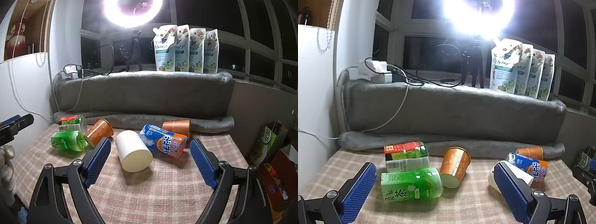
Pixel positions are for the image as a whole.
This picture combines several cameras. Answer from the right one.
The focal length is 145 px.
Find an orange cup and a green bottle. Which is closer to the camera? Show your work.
Orange cup: pixel (455, 165), depth ≈ 31.0 cm
Green bottle: pixel (412, 185), depth ≈ 24.9 cm
Comparison: 24.9 < 31.0
Answer: green bottle
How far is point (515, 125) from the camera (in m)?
0.44
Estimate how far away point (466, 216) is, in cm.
23.8
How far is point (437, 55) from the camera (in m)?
1.10
